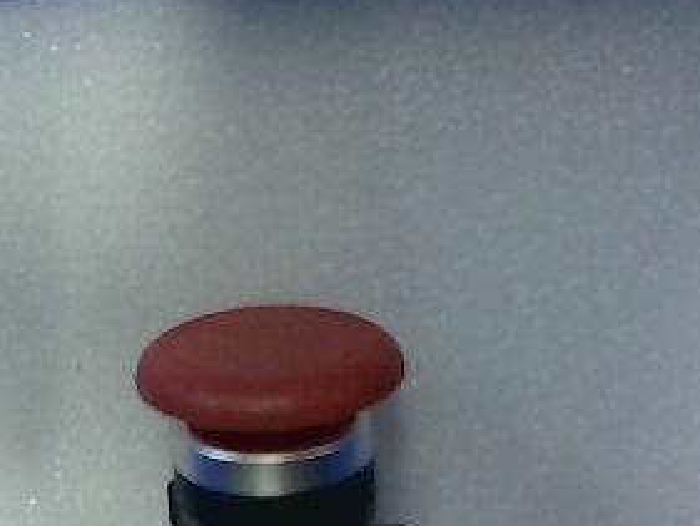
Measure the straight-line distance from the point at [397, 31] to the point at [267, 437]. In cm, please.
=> 6.5 cm
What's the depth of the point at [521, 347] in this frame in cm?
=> 19.0 cm
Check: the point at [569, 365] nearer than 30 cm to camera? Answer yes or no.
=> Yes
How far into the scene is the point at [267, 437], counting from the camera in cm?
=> 15.8 cm
